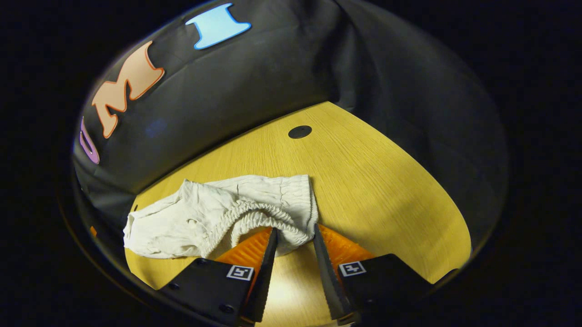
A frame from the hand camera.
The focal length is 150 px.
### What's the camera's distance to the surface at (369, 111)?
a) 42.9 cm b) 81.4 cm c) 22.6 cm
a)

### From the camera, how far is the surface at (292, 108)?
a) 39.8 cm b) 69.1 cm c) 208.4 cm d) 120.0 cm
a)

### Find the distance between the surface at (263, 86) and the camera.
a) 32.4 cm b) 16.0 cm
a)

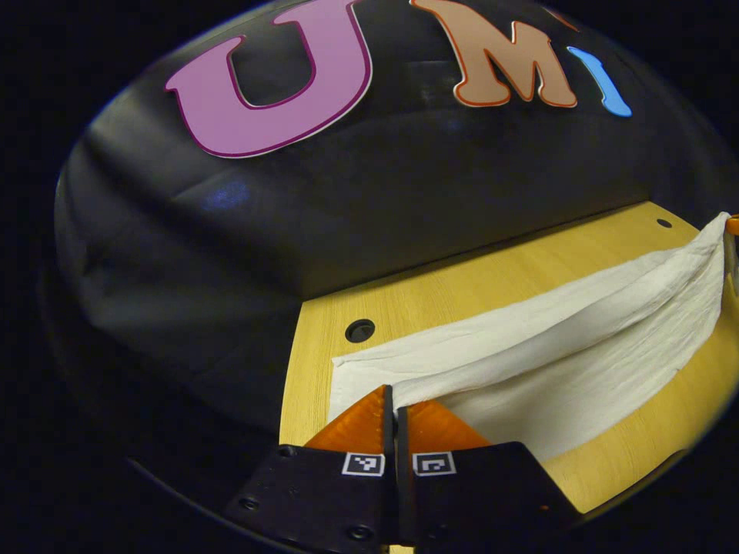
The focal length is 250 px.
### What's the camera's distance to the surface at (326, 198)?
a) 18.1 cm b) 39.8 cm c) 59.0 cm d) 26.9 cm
d)

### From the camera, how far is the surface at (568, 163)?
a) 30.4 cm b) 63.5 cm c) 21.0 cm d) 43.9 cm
c)

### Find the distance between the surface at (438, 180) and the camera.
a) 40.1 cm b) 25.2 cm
b)

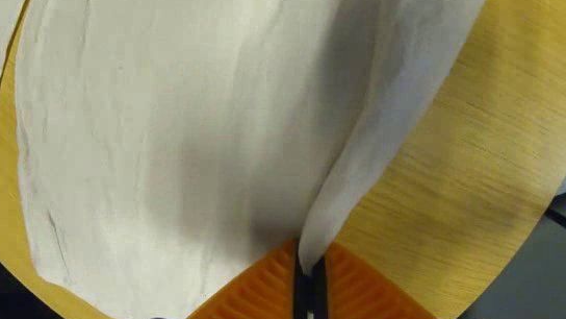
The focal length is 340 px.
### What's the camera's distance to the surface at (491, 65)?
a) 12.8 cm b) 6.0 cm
a)

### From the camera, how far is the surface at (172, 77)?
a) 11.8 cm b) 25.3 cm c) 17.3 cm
c)

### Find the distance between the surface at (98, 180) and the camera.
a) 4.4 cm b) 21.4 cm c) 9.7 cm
b)

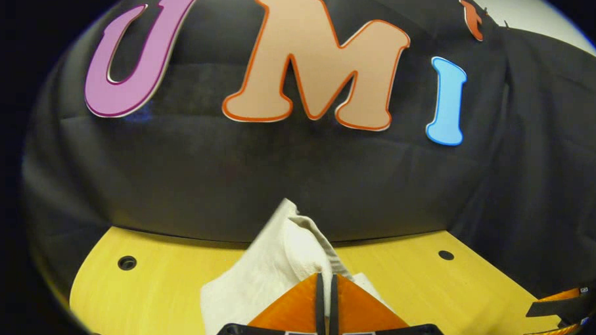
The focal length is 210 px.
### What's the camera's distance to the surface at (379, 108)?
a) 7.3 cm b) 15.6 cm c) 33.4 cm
c)

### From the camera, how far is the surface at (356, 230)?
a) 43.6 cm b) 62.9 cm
a)

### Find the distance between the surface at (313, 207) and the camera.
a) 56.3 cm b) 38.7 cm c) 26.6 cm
b)

